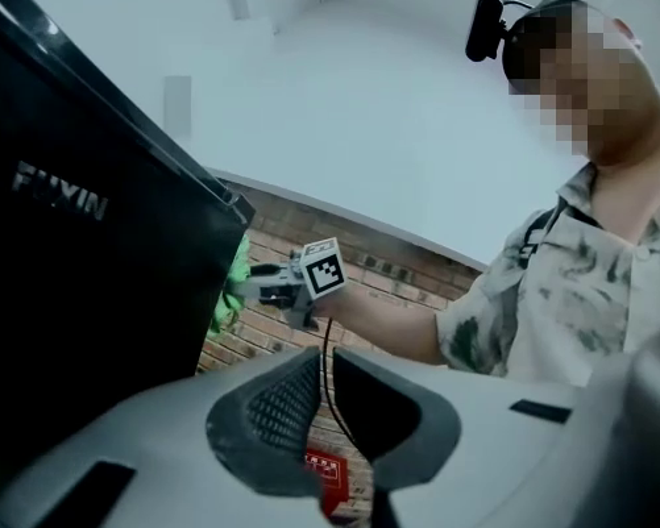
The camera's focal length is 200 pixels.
[request] Would you say the cloth near column 239, row 265 lies more than 40 centimetres from where the camera is?
A: Yes B: No
[reply] B
[request] Give the depth of the surface at column 395, row 167 relative to the camera.
A: 120 centimetres B: 61 centimetres
[reply] B
[request] Say how far the cloth near column 239, row 265 is from the surface at column 232, row 158.
A: 51 centimetres B: 24 centimetres C: 11 centimetres D: 107 centimetres
[reply] A
[request] Camera-to-surface at column 279, row 202 range?
A: 47 centimetres B: 31 centimetres C: 20 centimetres D: 74 centimetres
[reply] D
[request] Depth estimate for the surface at column 372, row 307, please.
A: 18 centimetres B: 36 centimetres
[reply] B
[request] whats closer to the camera the surface at column 444, row 109 or the surface at column 256, row 365
A: the surface at column 444, row 109 B: the surface at column 256, row 365
[reply] B
